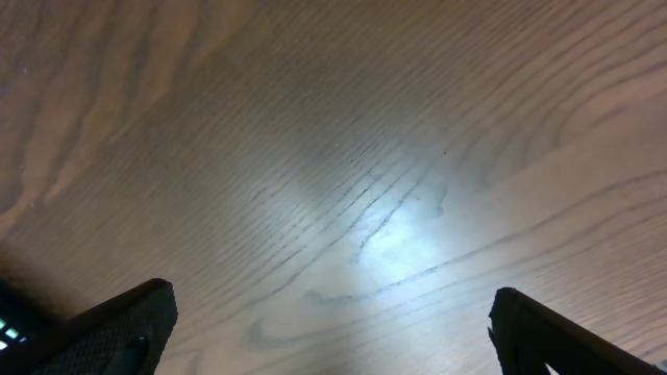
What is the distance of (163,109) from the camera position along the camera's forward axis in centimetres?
21.2

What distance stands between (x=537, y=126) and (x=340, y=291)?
18.7cm

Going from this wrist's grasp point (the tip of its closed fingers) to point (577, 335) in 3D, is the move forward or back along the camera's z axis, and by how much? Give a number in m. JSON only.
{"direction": "back", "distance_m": 0.028}

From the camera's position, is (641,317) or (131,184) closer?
(131,184)

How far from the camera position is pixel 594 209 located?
242 mm

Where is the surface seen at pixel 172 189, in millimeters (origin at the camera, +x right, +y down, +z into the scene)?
(-111, 2, 237)

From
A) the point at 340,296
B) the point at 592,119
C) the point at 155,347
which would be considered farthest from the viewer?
the point at 340,296

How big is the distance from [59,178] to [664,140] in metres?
0.407

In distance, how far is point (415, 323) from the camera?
295mm

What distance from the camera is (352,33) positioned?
0.628 ft

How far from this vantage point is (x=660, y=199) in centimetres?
23.8

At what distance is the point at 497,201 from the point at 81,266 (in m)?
0.324

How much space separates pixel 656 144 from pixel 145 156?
0.338 meters

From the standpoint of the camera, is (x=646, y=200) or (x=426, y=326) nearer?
(x=646, y=200)

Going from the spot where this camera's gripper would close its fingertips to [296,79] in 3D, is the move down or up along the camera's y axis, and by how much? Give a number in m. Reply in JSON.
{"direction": "up", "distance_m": 0.099}

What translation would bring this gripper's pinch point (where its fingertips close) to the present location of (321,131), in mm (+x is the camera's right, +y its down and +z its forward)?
(-6, -70, 123)

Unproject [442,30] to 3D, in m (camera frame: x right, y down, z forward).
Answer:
(0.063, -0.088, 0.190)

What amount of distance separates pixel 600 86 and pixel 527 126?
0.045 metres

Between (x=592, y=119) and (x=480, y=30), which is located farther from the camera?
(x=592, y=119)

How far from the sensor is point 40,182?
23.6cm

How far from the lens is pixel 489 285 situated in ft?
0.904

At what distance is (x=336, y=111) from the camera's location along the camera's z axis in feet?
0.694

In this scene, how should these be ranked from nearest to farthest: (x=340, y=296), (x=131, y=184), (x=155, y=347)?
(x=155, y=347)
(x=131, y=184)
(x=340, y=296)

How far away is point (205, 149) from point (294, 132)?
0.060 metres

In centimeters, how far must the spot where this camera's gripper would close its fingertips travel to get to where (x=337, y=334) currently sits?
23.0

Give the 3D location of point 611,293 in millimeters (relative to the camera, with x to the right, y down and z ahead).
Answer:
(233, 89, 278)

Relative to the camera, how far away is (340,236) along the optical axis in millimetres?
254
